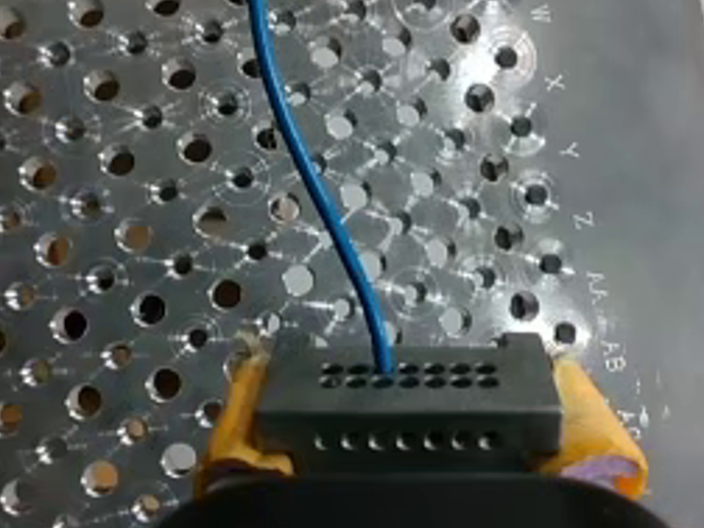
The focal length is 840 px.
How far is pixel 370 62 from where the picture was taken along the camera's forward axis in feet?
0.768

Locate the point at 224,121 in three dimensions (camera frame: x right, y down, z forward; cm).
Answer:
(-3.4, -3.8, 22.9)

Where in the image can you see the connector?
[409,398]

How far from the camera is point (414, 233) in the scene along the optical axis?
9.16 inches

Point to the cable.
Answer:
[308,177]

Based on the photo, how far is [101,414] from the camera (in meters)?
0.221

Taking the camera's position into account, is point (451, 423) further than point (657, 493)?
No

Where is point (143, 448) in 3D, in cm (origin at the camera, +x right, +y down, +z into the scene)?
(-5.4, 4.8, 22.2)

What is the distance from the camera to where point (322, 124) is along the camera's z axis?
0.760 feet

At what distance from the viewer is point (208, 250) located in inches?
8.91

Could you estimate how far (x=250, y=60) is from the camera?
231 millimetres

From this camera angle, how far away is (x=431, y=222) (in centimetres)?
23.3

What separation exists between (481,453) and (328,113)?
0.475 ft

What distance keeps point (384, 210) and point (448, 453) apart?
13.3cm

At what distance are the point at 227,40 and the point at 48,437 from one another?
114 millimetres

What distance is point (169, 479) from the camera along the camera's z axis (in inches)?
8.73

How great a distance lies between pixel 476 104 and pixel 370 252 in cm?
5.3

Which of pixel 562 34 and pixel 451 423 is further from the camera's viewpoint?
pixel 562 34
